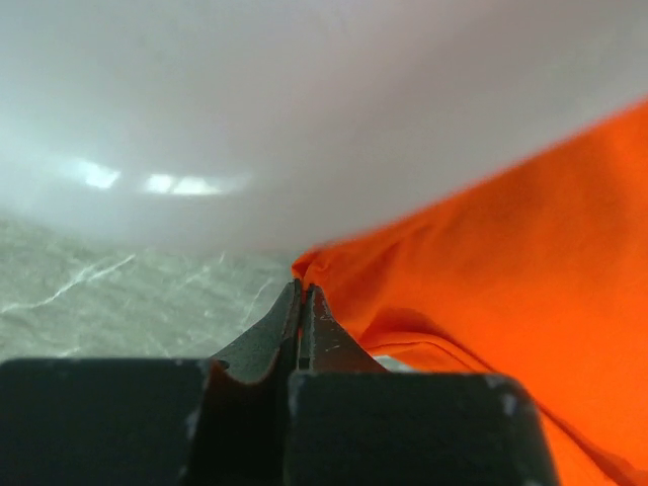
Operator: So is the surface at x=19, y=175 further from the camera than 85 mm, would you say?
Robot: Yep.
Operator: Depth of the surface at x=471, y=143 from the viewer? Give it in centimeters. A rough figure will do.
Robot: 14 cm or so.
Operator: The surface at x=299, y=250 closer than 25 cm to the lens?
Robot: Yep.
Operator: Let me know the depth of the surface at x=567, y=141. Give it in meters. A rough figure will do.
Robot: I'd say 0.14 m.
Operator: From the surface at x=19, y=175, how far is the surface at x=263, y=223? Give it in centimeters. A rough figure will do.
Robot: That's roughly 10 cm.
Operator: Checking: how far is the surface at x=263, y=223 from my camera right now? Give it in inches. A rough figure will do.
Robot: 7 in from the camera.
